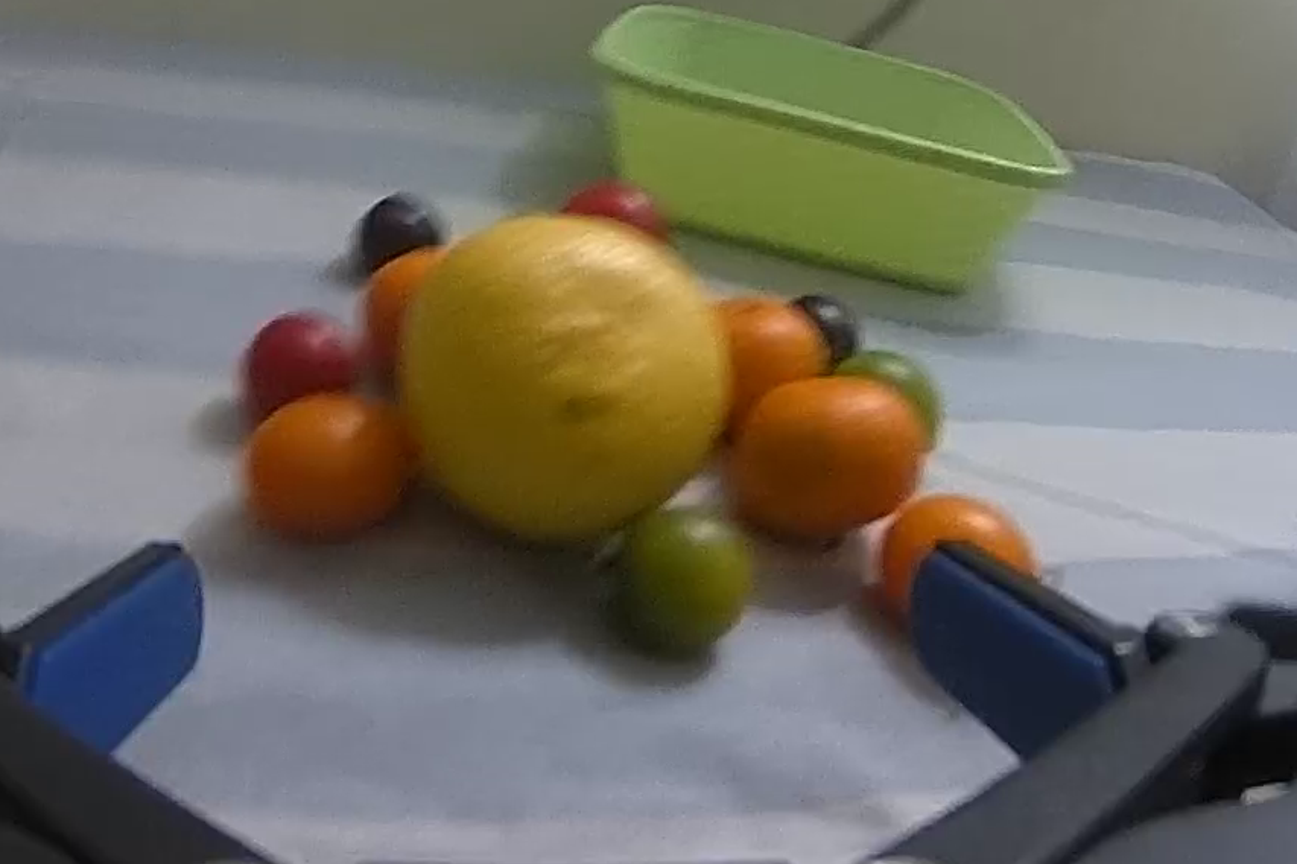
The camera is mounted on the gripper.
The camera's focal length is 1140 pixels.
estimated depth of the light green basket (inches): 13.6
the big yellow citrus aperture needed (inches): 2.4
